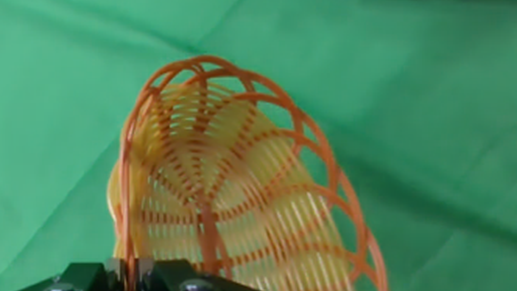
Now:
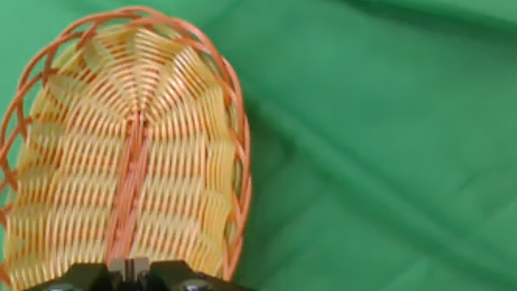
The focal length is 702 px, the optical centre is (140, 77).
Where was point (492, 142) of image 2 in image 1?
[502, 100]
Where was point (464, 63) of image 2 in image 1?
[460, 26]
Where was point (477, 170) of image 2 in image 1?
[491, 130]
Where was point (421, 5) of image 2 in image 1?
out of view
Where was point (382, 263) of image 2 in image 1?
[412, 237]
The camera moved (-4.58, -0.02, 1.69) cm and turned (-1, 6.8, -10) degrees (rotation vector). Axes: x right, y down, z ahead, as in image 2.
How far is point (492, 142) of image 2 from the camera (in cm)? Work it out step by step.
Match in image 1: (502, 100)
Lens distortion: small
Without the rotation = (502, 100) rotated by (1, -6.8, 10) degrees = (394, 139)
Parallax in x = 394 - 492 = -98 px
Pixels from centre = 394 - 140 = 254 px
Depth = (focal length * move right - pixels from centre * move ahead) / parallax = (702 * (-4.58) - 254 * 1.69) / (-98) = (-3215.16 - 429.26) / (-98) = -3644.42 / (-98) = 37.2 cm
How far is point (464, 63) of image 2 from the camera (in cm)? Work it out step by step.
Match in image 1: (460, 26)
Lens distortion: small
Without the rotation = (460, 26) rotated by (1, -6.8, 10) degrees = (369, 63)
Parallax in x = 369 - 464 = -95 px
Pixels from centre = 369 - 140 = 229 px
Depth = (focal length * move right - pixels from centre * move ahead) / parallax = (702 * (-4.58) - 229 * 1.69) / (-95) = (-3215.16 - 387.01) / (-95) = -3602.17 / (-95) = 37.9 cm
